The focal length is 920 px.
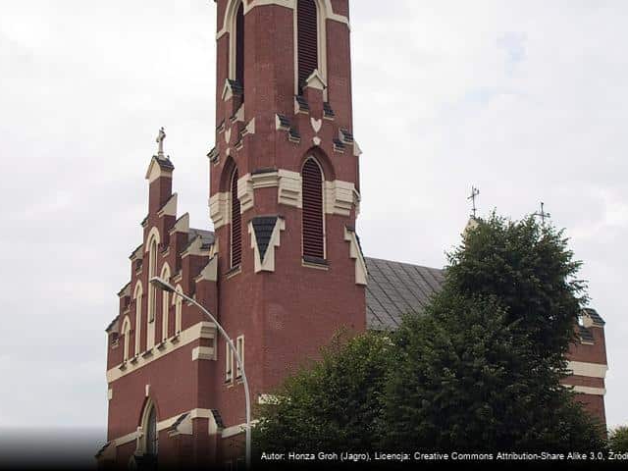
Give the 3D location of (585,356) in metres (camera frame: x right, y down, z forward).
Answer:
(15.46, 6.91, 52.27)

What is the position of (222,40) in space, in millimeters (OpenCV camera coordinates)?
(-4895, -10398, 49501)

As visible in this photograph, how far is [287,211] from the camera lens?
4227 cm

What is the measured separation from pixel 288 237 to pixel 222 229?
15.8ft

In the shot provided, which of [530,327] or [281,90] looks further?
[281,90]

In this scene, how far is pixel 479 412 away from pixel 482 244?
6.37 m

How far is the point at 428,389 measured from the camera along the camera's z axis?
29.2 meters

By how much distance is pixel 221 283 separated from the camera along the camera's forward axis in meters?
44.1

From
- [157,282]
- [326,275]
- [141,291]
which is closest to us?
[157,282]

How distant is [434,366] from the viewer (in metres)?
29.0

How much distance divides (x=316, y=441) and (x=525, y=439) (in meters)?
8.07

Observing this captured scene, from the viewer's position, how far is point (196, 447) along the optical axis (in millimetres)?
40786

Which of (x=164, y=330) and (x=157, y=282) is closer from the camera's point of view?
(x=157, y=282)

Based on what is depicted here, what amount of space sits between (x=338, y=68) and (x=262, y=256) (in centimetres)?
1150

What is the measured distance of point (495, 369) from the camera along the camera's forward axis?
1123 inches

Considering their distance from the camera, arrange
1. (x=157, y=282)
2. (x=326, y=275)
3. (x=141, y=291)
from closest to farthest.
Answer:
(x=157, y=282), (x=326, y=275), (x=141, y=291)

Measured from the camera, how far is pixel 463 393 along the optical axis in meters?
28.1

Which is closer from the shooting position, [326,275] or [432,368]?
[432,368]

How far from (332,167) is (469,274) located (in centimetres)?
1450

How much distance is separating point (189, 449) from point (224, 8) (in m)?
23.5

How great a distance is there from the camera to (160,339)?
4758 centimetres

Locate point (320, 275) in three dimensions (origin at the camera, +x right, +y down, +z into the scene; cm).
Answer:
(29, 181, 4213)

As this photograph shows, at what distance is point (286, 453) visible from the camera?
106 feet
